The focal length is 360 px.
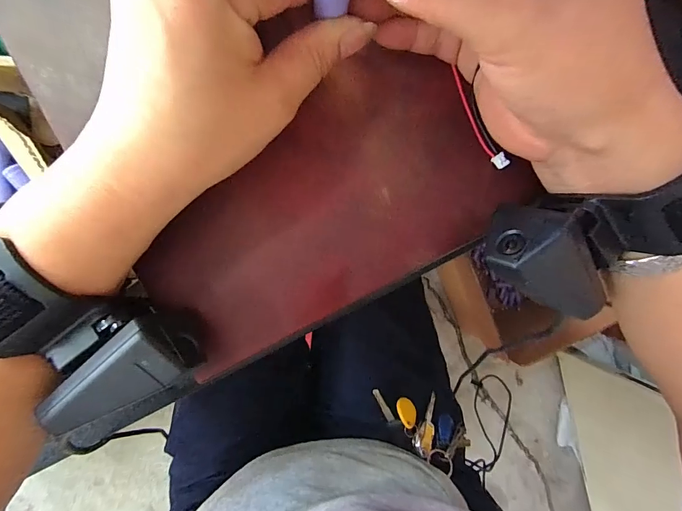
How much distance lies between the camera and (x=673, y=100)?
0.122 metres

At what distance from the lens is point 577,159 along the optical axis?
0.141m

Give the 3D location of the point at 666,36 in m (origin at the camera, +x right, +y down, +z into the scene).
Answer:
(0.278, -0.187, 0.305)

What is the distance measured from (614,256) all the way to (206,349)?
0.622 ft

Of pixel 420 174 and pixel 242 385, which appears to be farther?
pixel 242 385

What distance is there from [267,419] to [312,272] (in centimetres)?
27.9

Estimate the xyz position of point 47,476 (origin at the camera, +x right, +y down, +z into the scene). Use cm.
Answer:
(-83.5, 63.1, 101.9)

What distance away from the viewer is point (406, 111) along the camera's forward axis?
177mm

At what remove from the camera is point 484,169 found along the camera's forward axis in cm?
17.9

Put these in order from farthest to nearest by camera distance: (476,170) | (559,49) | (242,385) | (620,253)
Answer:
1. (242,385)
2. (476,170)
3. (620,253)
4. (559,49)

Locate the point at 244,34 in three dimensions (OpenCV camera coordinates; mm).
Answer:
(-31, -71, 116)

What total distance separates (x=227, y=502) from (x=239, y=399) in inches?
3.68

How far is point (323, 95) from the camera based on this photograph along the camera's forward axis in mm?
175

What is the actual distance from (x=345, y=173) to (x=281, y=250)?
2.01 inches

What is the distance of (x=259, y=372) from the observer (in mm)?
402

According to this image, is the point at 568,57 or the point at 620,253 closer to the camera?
the point at 568,57

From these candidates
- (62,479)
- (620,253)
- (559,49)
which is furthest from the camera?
(62,479)

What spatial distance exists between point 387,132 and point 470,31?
6.7 centimetres

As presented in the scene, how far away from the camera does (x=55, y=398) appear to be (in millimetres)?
154

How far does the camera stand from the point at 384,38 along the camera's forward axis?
15.9 cm

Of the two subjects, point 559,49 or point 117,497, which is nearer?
point 559,49

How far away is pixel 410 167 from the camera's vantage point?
180mm

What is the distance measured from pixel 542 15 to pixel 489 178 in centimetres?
8.1
